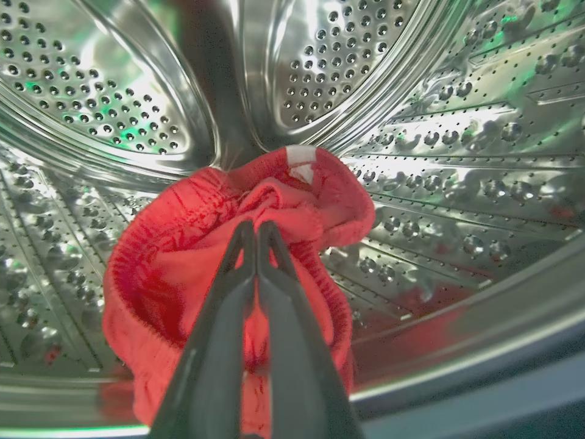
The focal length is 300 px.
Operator: For this image, determine the depth of the point at [501, 160]. Use a full sentence.
Robot: The point at [501, 160] appears at a camera distance of 23 centimeters.
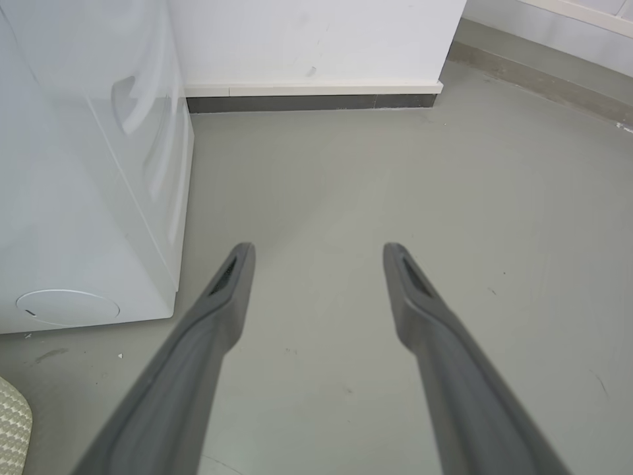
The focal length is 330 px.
Operator: For this image, determine the depth of the dark baseboard seen at [315, 99]. Use a full sentence.
Robot: The dark baseboard seen at [315, 99] appears at a camera distance of 89 centimeters.
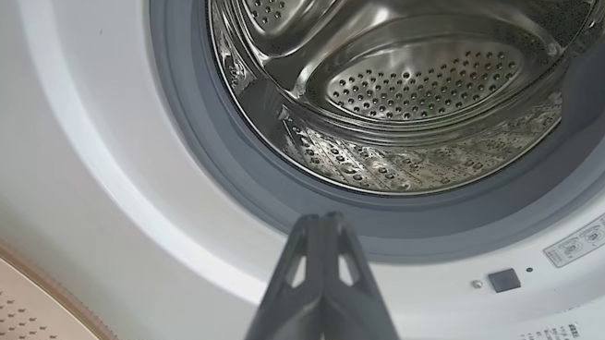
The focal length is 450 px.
Operator: For this image, determine the depth of the point at [372, 161]. Use a full sentence.
Robot: The point at [372, 161] appears at a camera distance of 72 centimeters.
